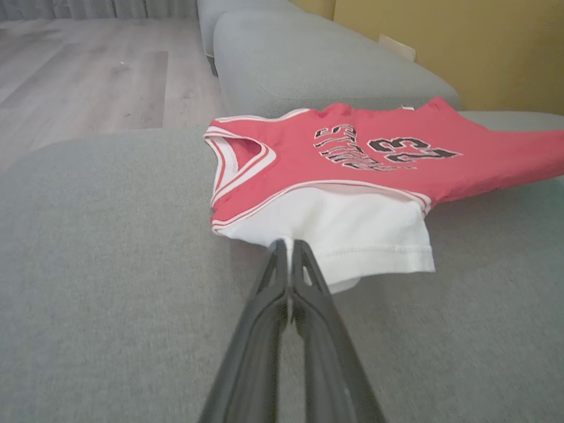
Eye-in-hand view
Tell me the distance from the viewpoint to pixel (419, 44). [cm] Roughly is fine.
94 cm

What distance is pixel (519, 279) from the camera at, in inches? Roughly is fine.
9 in

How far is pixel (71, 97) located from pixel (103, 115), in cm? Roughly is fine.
30 cm

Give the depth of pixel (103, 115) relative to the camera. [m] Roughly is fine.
1.26 m

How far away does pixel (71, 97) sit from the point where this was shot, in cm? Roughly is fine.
138 cm

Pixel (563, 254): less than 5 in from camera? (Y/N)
N

